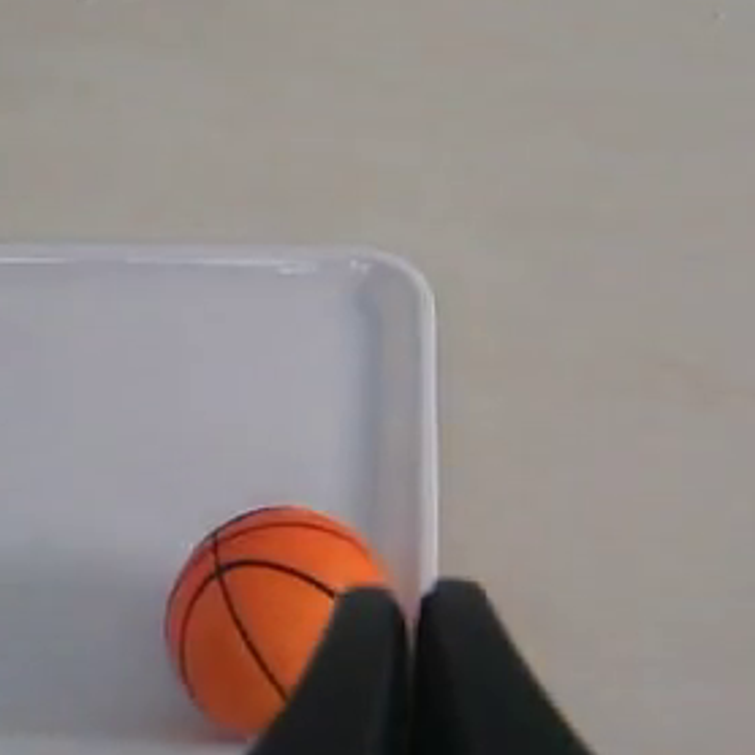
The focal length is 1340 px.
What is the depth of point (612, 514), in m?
0.42
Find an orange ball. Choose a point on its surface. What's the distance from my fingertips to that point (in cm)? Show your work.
Where the fingertips would meet: pixel (411, 679), depth ≈ 12.0 cm
Orange ball: pixel (253, 596), depth ≈ 33.6 cm
Ahead = object depth − fingertip depth = 33.6 − 12.0 = 21.6 cm
Right of the fingertips ≈ -4.1 cm
Down from the fingertips ≈ 3.6 cm
Distance = √(ahead² + right² + down²) = √(21.6² + (-4.1)² + 3.6²) = 22.3 cm
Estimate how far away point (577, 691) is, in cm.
38.3
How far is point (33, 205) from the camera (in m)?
0.53
